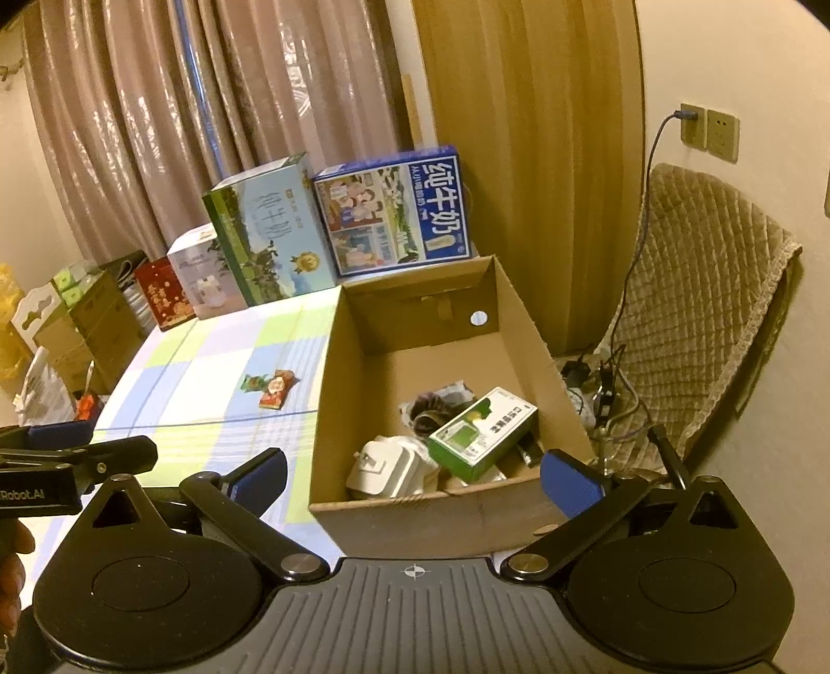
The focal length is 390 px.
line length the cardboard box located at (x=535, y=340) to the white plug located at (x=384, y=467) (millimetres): 188
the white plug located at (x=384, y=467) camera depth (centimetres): 34
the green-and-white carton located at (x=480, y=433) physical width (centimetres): 6
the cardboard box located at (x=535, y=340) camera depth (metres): 0.37
